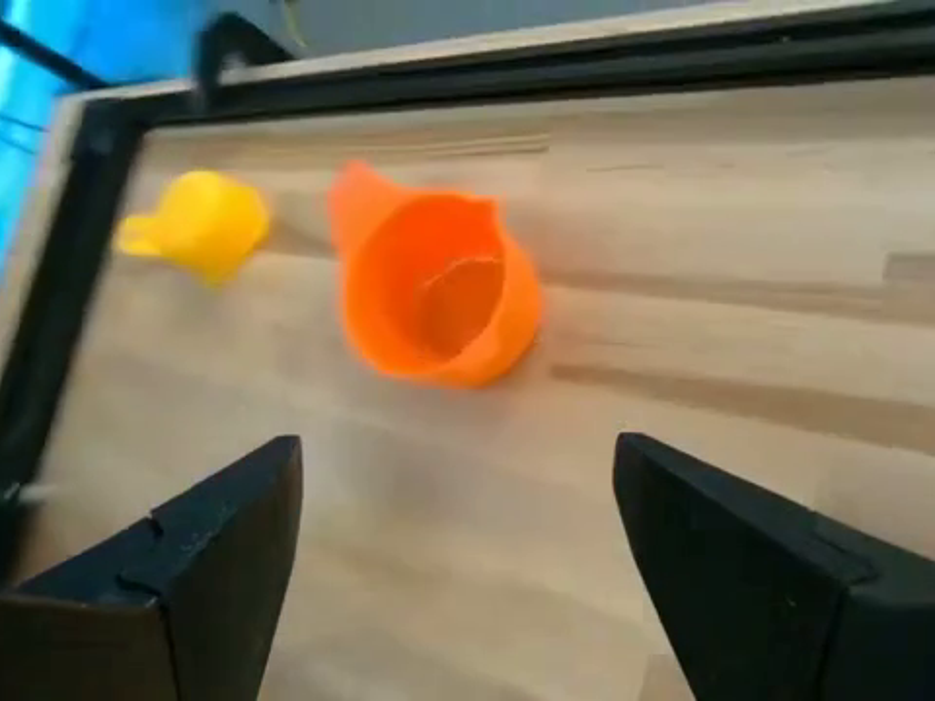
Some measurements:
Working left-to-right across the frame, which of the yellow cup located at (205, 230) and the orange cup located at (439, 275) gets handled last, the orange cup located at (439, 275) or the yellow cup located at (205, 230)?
The orange cup.
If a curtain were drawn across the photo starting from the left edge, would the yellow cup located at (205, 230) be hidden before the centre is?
Yes.
